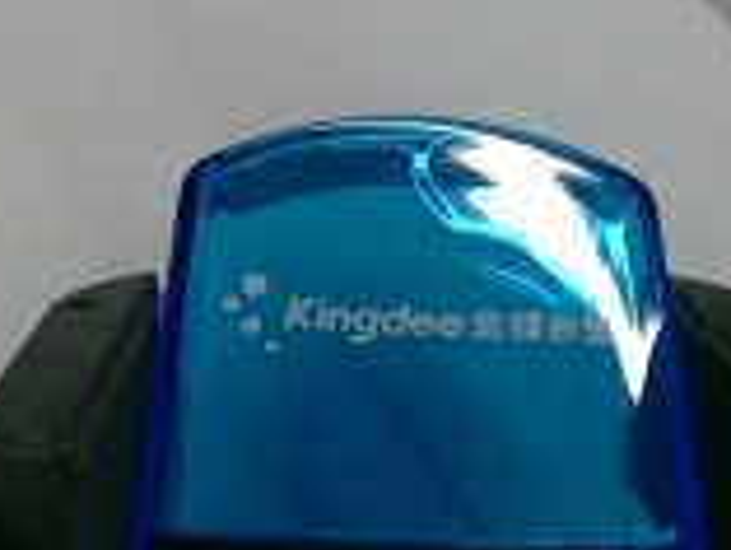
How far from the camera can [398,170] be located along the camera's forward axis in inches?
3.62

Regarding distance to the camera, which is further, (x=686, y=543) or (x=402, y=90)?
(x=402, y=90)

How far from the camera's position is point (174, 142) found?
148 millimetres

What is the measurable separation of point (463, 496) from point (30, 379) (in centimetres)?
3.4

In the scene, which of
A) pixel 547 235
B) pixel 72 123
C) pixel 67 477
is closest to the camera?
pixel 67 477

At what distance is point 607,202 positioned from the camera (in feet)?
0.298

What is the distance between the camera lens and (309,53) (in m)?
0.157

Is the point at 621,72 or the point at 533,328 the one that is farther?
the point at 621,72

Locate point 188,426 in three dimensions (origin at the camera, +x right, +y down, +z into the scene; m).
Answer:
(-0.014, 0.012, 0.081)

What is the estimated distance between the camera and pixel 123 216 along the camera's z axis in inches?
5.59

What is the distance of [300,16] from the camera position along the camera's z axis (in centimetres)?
16.0

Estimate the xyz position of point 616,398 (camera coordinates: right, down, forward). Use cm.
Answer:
(2.0, 1.0, 8.2)

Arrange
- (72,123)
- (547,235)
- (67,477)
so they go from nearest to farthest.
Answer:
(67,477) → (547,235) → (72,123)

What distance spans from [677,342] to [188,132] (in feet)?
0.282

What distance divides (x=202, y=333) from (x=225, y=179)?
0.051 ft

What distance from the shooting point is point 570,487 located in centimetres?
7.8

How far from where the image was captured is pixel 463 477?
0.257 ft

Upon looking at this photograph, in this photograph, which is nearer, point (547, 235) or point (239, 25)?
point (547, 235)

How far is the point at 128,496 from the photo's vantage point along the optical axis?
77mm

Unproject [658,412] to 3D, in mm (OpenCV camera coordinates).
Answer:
(23, 11, 82)

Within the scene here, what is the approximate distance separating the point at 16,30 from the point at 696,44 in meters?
0.107

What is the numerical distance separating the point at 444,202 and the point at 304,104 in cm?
6.7
